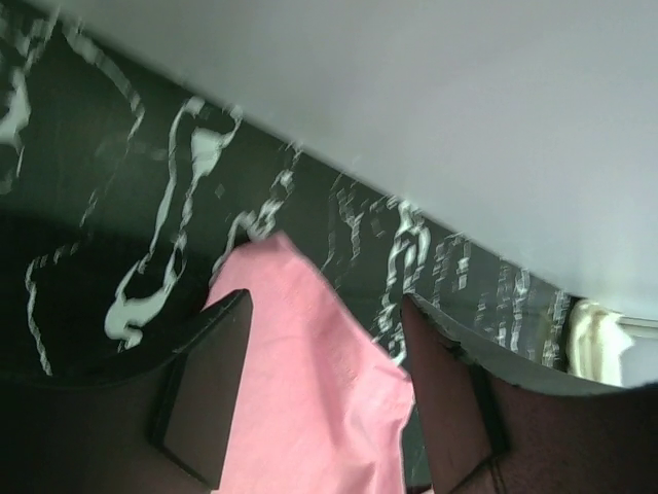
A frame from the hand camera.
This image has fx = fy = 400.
- How far left/right must the TCP travel to sit in line with the pink cloth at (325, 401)?
- left: 0.001 m
